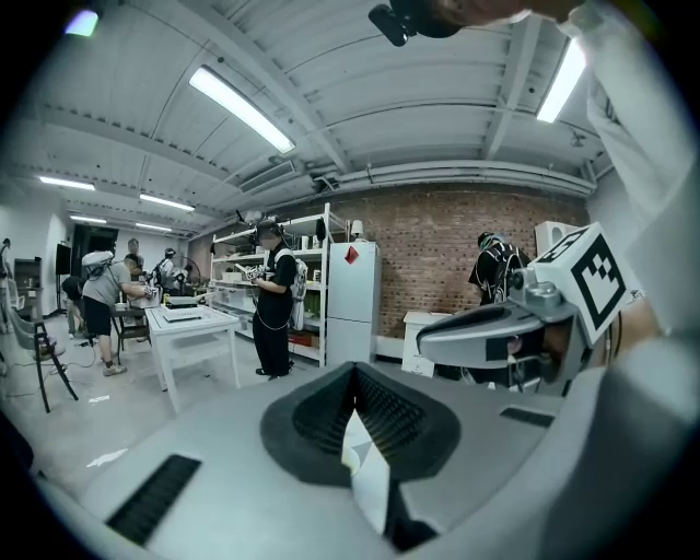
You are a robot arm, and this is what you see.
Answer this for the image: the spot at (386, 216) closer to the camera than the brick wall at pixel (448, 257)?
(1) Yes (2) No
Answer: (2)
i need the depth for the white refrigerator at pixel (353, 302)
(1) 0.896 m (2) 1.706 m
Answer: (2)
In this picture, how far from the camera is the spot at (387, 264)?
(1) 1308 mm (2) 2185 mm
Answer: (2)
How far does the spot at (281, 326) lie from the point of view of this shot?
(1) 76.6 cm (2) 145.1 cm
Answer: (2)
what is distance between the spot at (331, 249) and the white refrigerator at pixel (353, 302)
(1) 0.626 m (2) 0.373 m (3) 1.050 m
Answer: (1)
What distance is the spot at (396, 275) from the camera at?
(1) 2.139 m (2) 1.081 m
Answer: (1)
